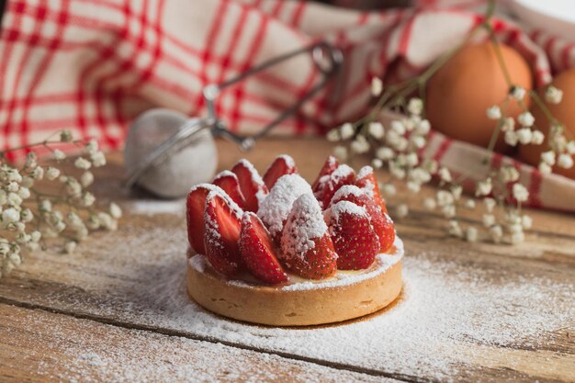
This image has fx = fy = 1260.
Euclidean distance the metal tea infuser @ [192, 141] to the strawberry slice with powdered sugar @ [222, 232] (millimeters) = 154
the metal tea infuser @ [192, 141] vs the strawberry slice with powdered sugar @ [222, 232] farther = metal tea infuser
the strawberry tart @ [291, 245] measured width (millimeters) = 82
